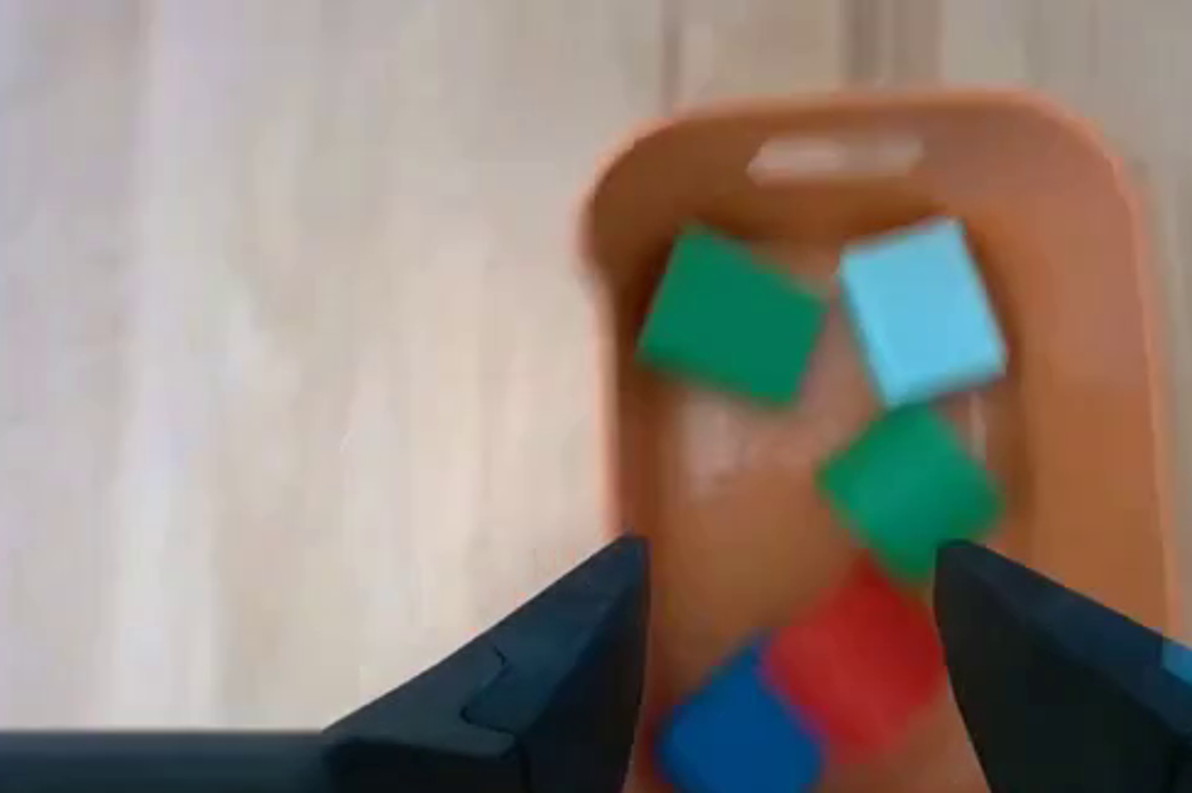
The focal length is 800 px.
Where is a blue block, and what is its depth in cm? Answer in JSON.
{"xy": [916, 294], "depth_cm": 17.7}
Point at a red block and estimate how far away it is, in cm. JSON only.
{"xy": [855, 662], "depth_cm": 16.1}
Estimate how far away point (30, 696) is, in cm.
19.3
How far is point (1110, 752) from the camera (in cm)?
6.7
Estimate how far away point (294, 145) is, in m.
0.20
